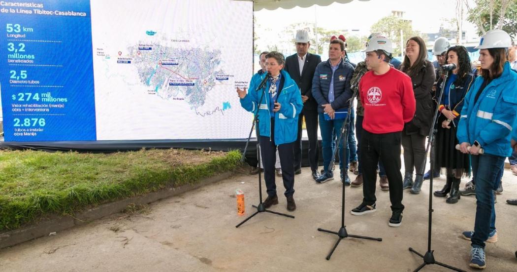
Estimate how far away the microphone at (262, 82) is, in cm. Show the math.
Edge pixels: (269, 72), (256, 91)
Actual span parallel to the image plane ≈ 22.4 cm
Apparent span = √((269 - 256)² + (91 - 72)²) = 23 px
Focal length ≈ 390 px
Depth = focal length × actual span / apparent span = 390 × 22.4 / 23 = 379.8 cm
